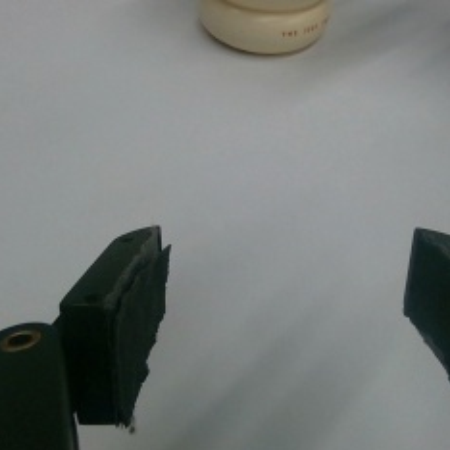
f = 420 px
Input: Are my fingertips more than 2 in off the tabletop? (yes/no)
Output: Yes
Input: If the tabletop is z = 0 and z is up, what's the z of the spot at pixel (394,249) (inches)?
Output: 0.0 in
